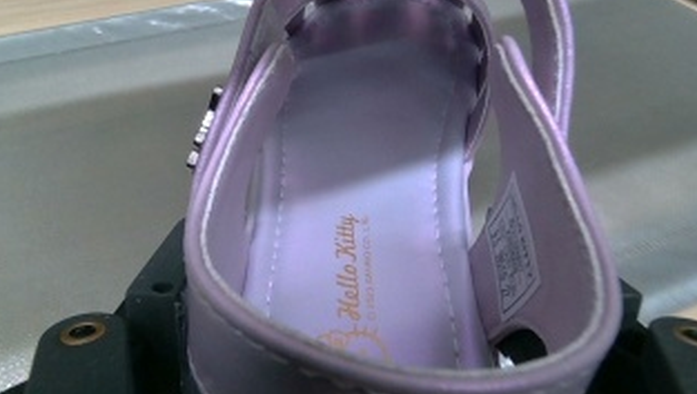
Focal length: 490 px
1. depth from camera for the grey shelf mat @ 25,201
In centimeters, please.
18.2 cm
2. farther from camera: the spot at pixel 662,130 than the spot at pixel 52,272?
yes
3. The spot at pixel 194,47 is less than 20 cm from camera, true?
no
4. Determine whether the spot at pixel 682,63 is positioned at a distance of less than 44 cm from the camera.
yes
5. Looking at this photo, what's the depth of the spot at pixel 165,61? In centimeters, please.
25.7 cm
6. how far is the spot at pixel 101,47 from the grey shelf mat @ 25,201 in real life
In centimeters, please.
12.0 cm
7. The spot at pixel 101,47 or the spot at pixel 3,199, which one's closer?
the spot at pixel 3,199
